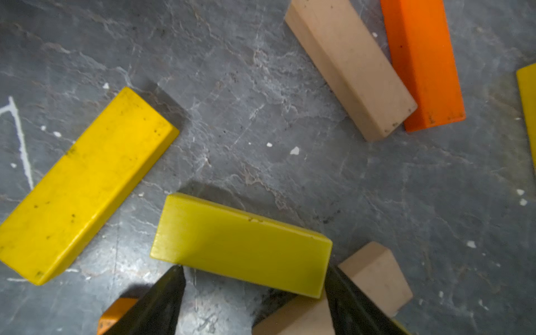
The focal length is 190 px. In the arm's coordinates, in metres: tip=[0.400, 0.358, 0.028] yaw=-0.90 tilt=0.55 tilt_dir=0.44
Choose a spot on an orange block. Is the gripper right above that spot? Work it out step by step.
Orange block: pixel (423, 63)
Going straight down, the gripper lands at: (259, 274)
Offset right in the image ≈ 0.096 m
Offset up in the image ≈ 0.109 m
Image right, in the arm's axes = (cos(yaw), sin(yaw)) = (cos(-0.90), sin(-0.90)) = (0.622, -0.783)
Image up, in the arm's axes = (-sin(yaw), cos(yaw)) = (0.783, 0.622)
Move = offset right · image right + offset up · image up = 0.096 · (0.622, -0.783) + 0.109 · (0.783, 0.622) = (0.145, -0.007) m
Goal = tip + move = (0.400, 0.358) + (0.145, -0.007) = (0.545, 0.351) m
Distance to move = √(0.145² + (-0.007)²) = 0.145 m
Lined up (within 0.02 m)? 0.145 ≥ 0.02, so no
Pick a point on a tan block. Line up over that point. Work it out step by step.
Tan block: pixel (377, 269)
Going straight down, the gripper lands at: (259, 274)
Offset right in the image ≈ 0.066 m
Offset up in the image ≈ -0.001 m
Image right, in the arm's axes = (cos(yaw), sin(yaw)) = (cos(-0.90), sin(-0.90)) = (0.622, -0.783)
Image up, in the arm's axes = (-sin(yaw), cos(yaw)) = (0.783, 0.622)
Move = offset right · image right + offset up · image up = 0.066 · (0.622, -0.783) + (-0.001) · (0.783, 0.622) = (0.040, -0.052) m
Goal = tip + move = (0.400, 0.358) + (0.040, -0.052) = (0.440, 0.306) m
Distance to move = √(0.040² + (-0.052)²) = 0.066 m
Lined up before the move (within 0.02 m)? 0.066 ≥ 0.02, so no
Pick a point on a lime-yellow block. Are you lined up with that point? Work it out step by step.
Lime-yellow block: pixel (241, 246)
Going straight down, the gripper lands at: (259, 274)
Offset right in the image ≈ -0.009 m
Offset up in the image ≈ 0.015 m
Image right, in the arm's axes = (cos(yaw), sin(yaw)) = (cos(-0.90), sin(-0.90)) = (0.622, -0.783)
Image up, in the arm's axes = (-sin(yaw), cos(yaw)) = (0.783, 0.622)
Move = offset right · image right + offset up · image up = -0.009 · (0.622, -0.783) + 0.015 · (0.783, 0.622) = (0.006, 0.016) m
Goal = tip + move = (0.400, 0.358) + (0.006, 0.016) = (0.406, 0.374) m
Distance to move = √(0.006² + 0.016²) = 0.017 m
Lined up (within 0.02 m)? 0.017 < 0.02, so yes
